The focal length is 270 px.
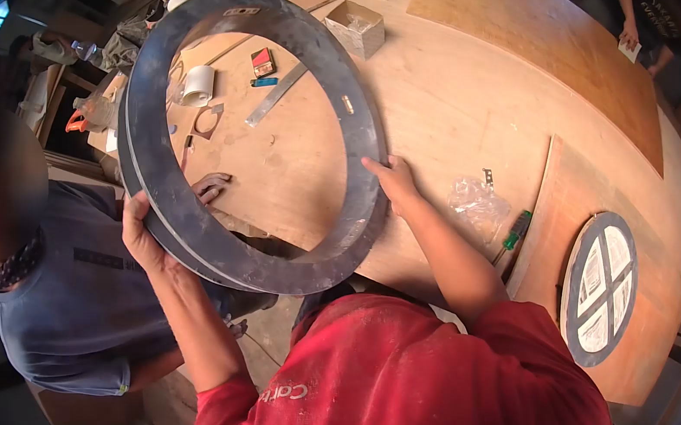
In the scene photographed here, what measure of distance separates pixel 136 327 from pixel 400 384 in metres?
0.52

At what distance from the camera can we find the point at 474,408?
14.1 cm

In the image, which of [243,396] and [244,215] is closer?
[243,396]

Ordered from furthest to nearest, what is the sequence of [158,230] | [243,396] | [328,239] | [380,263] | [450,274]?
[380,263] > [328,239] > [450,274] > [243,396] > [158,230]

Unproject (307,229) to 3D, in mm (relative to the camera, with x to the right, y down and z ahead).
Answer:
(-78, 41, 633)

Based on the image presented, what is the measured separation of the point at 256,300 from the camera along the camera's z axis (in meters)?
0.90

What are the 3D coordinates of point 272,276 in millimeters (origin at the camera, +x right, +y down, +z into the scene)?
(-76, 72, 286)

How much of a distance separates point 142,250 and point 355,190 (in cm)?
40.7

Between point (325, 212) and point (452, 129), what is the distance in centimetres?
37.0

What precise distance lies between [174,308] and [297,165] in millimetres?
447

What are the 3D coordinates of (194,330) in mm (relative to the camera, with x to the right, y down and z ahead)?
(-197, 156, 292)

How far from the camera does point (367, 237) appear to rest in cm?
45.6

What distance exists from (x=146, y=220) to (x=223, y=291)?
0.58 metres

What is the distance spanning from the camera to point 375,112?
559mm

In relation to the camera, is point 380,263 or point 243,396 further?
point 380,263

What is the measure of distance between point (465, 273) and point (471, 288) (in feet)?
0.08

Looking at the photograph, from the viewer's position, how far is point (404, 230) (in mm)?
585

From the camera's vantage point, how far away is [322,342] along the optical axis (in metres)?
0.32

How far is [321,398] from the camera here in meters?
0.20

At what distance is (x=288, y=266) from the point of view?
308 millimetres

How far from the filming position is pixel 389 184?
0.48 metres

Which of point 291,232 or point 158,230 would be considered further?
point 291,232

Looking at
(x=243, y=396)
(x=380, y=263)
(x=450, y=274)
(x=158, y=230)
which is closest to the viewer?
(x=158, y=230)
